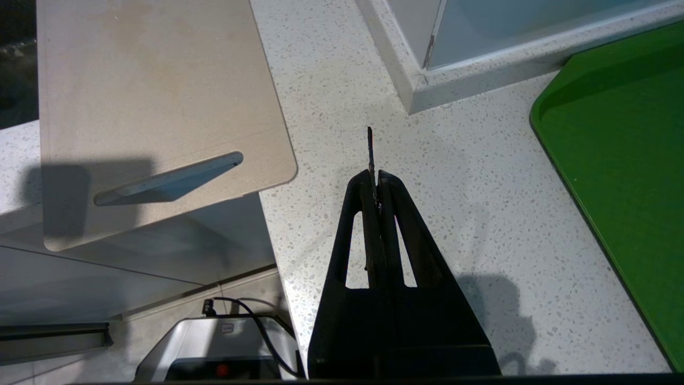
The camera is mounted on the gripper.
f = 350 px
Given the point at (203, 306) and the point at (437, 79), the farther one from the lens is the point at (203, 306).
From the lens, the point at (67, 298) is about 68 cm away.
Along the camera's viewing axis, the point at (202, 319) is 99 cm out.
The image puts the point at (385, 85) at a depth of 46 cm.
From the lens, the point at (161, 274) is about 72 cm away.
Looking through the camera, the point at (242, 299) is about 107 cm away.
The vector from the point at (242, 299) to the point at (161, 274) has a length of 39 cm.
